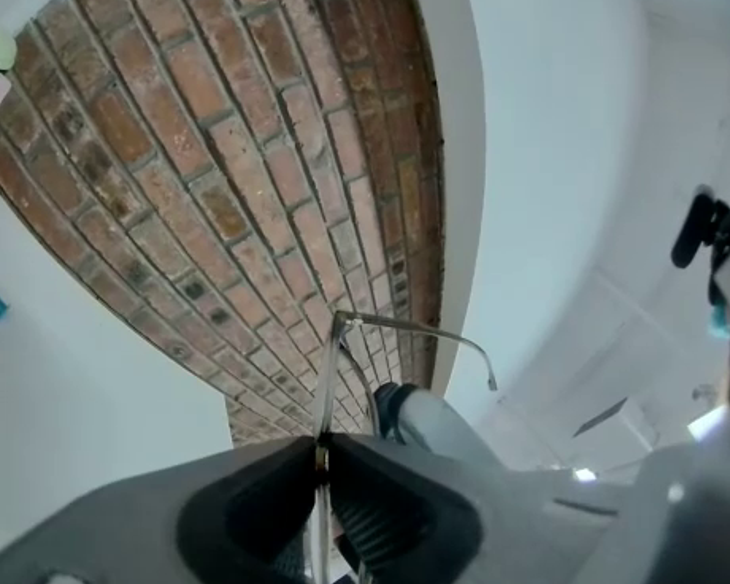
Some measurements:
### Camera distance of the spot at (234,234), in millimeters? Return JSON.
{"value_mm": 354}

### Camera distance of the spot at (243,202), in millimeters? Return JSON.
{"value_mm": 339}

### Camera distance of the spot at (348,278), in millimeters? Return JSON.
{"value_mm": 551}

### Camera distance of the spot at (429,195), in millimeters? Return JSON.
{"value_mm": 547}

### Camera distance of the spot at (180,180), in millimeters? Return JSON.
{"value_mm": 268}

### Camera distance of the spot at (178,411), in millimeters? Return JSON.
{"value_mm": 327}

